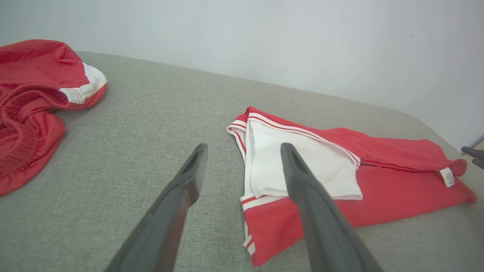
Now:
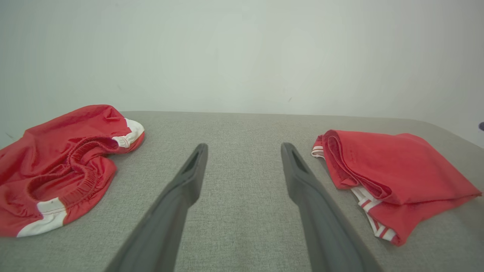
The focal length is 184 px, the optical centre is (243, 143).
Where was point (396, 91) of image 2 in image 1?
[393, 79]
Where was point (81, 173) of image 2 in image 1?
[16, 133]
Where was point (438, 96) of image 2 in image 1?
[430, 91]
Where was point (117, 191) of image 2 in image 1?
[64, 161]
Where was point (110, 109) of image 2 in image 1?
[64, 48]
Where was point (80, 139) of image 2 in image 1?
[16, 85]
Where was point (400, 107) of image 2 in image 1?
[392, 96]
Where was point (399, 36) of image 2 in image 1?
[415, 18]
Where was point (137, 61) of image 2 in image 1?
out of view
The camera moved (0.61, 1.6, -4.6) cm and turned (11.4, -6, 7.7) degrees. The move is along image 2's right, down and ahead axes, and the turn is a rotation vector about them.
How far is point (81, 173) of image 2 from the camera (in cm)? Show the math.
In image 1: (16, 133)
Lens distortion: too large to triangulate
Depth ≈ 25.1 cm
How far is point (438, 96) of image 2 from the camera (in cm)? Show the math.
In image 1: (430, 91)
Lens distortion: too large to triangulate
Depth ≈ 71.1 cm
